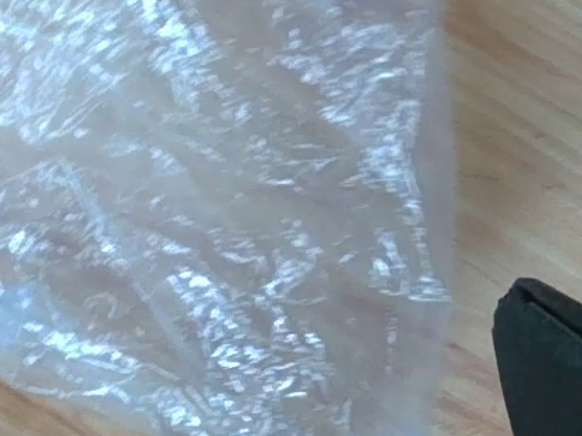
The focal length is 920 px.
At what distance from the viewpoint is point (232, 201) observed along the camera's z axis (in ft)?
0.998

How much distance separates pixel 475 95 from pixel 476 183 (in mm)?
28

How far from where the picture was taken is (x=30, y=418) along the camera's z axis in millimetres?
327

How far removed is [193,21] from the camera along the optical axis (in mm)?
294

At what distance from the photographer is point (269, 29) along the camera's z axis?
0.292 metres

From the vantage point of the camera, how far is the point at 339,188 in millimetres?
300

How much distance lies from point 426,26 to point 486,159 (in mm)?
46

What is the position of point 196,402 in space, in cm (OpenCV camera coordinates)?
(-3.4, 6.4, 31.8)

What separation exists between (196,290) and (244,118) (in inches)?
2.41

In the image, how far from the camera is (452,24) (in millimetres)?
287

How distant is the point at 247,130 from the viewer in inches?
11.78

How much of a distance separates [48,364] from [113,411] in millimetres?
29

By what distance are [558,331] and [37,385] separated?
0.242m

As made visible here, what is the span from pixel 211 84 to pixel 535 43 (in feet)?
0.336

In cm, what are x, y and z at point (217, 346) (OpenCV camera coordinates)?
(-2.6, 4.4, 31.4)

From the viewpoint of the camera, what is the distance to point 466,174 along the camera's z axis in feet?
0.968

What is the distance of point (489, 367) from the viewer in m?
0.306

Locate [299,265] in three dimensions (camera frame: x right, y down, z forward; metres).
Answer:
(0.002, 0.016, 0.306)

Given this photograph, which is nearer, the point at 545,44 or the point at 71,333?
the point at 545,44
